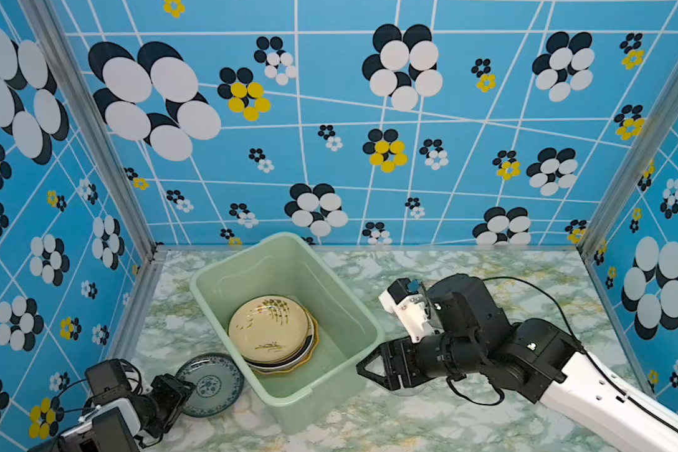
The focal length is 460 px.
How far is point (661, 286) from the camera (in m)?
0.993
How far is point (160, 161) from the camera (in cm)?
105.7
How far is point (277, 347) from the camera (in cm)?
99.5
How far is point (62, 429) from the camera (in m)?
0.897
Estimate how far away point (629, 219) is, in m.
1.098
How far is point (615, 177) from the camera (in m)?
1.086
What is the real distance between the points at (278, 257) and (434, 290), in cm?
50.0
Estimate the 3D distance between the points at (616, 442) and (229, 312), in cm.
77.8
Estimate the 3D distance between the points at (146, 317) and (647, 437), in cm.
100.6
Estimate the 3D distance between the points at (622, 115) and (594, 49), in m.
0.173
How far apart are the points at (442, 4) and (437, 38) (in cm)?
5.8
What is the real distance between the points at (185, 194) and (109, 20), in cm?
39.9
